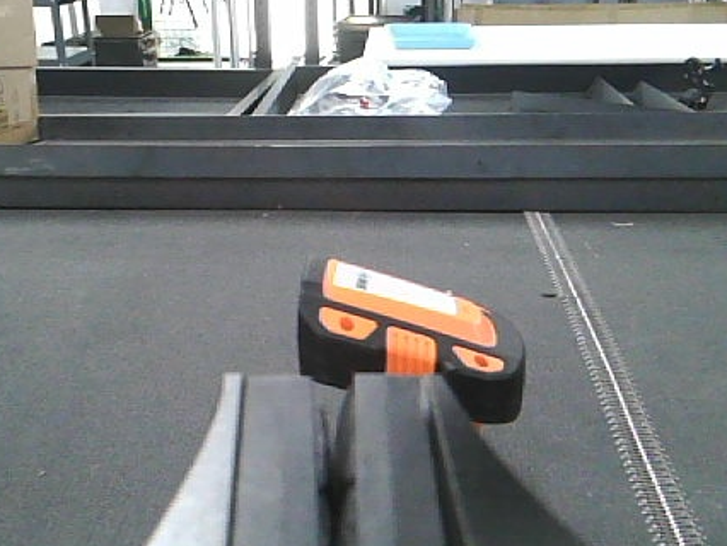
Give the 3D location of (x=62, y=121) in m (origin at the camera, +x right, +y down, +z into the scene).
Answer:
(-0.440, -0.221, 1.206)

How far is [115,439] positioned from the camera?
0.567 metres

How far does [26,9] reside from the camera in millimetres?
1140

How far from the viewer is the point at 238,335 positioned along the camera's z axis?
27.28 inches

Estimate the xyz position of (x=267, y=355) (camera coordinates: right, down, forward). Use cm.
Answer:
(-7.6, 6.5, 66.5)

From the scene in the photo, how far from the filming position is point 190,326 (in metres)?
0.709

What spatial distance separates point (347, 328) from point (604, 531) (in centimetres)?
23.3

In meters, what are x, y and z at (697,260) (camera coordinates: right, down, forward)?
(0.315, -0.013, 0.816)

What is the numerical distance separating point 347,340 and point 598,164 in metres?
0.644

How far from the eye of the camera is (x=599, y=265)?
2.658ft

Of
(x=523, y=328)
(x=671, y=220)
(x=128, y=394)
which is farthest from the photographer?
(x=671, y=220)

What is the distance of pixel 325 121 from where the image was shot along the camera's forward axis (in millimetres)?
1137

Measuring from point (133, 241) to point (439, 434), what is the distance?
81.5cm

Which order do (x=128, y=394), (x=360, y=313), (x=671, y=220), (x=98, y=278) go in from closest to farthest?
(x=360, y=313) < (x=128, y=394) < (x=98, y=278) < (x=671, y=220)

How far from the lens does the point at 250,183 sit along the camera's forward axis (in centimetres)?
94.6

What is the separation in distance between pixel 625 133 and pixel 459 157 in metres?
0.334

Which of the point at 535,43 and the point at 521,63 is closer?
the point at 521,63

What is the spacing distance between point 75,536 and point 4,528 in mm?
44

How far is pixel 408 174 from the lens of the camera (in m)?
0.930

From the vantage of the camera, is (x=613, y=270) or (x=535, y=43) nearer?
(x=613, y=270)

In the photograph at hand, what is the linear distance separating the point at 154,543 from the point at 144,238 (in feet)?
2.726

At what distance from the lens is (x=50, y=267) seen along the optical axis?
2.697 ft

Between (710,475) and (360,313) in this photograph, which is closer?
(360,313)
